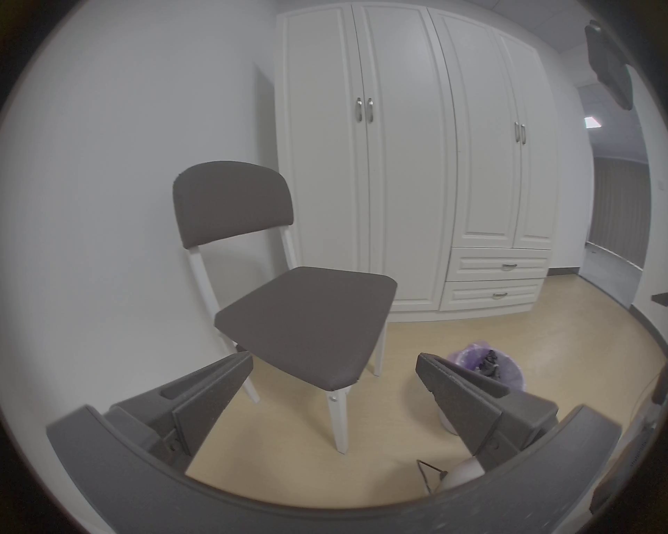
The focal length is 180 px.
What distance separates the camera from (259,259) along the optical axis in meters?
0.924

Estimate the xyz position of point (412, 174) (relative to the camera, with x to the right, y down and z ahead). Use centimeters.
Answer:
(32.9, -39.3, 67.1)

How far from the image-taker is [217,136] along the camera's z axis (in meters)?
0.572

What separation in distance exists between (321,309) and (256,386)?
1.804 ft

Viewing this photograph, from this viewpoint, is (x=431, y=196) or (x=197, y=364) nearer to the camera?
(x=197, y=364)

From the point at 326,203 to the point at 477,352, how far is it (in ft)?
2.642

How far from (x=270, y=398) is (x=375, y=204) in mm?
901

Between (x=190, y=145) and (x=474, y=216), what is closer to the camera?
(x=190, y=145)

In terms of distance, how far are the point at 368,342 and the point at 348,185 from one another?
0.638 meters

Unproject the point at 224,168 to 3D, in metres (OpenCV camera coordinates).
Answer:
(-0.273, -0.248, 0.372)

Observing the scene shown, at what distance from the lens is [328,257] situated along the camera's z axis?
33.87 inches

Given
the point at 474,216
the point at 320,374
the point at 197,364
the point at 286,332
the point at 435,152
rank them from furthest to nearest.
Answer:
1. the point at 474,216
2. the point at 435,152
3. the point at 197,364
4. the point at 286,332
5. the point at 320,374

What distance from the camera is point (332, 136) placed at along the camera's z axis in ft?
2.121

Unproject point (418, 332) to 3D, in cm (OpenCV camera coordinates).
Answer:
(45.1, 34.8, 88.2)

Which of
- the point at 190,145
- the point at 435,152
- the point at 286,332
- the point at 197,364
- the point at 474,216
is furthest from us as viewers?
the point at 474,216

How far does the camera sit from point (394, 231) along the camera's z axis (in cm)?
77.6

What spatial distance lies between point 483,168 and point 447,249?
42.6 cm

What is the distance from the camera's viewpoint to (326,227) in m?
0.805

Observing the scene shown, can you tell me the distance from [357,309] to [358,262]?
49.0cm

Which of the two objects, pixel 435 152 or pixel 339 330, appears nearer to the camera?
pixel 339 330

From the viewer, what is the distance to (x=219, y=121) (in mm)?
556

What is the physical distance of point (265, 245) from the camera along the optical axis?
97.3 centimetres

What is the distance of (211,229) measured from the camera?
0.357 metres
